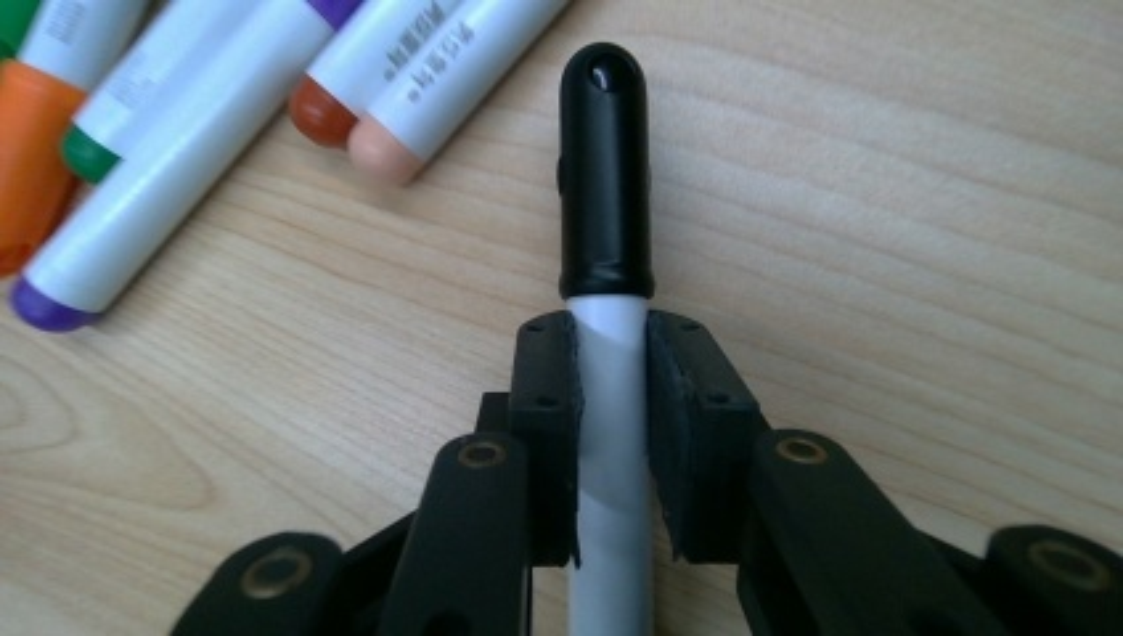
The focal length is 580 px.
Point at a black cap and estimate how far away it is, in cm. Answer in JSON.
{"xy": [605, 160], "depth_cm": 8.7}
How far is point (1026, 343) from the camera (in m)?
0.11
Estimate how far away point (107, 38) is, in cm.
12.6
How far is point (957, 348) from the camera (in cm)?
11.1
